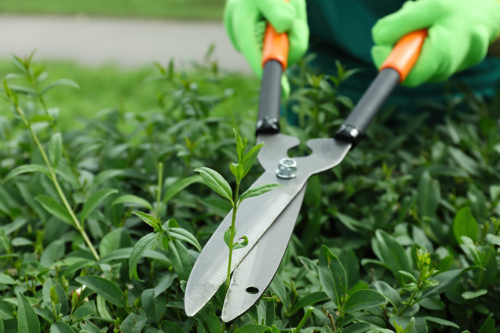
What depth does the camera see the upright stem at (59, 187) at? Looking through the camera, the upright stem at (59, 187) is about 32.5 inches away.
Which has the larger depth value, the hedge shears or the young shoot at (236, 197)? Seen from the camera, of the hedge shears and the young shoot at (236, 197) the further one is the hedge shears.
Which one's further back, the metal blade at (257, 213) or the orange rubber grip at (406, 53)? Seen from the camera, of the metal blade at (257, 213) and the orange rubber grip at (406, 53) the further one is the orange rubber grip.
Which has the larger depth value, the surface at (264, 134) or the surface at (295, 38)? Between the surface at (264, 134) and the surface at (295, 38), the greater distance from the camera belongs to the surface at (295, 38).
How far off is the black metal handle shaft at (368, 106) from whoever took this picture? Measured from the camera, the black metal handle shaft at (368, 106) is 34.2 inches away.
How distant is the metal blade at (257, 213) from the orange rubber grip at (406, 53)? Taking depth into account, the orange rubber grip at (406, 53) and the metal blade at (257, 213) are 14.3 inches apart.
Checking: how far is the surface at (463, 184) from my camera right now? The range from the camera to the surface at (463, 184) is 39.2 inches.
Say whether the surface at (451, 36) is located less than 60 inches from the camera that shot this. yes
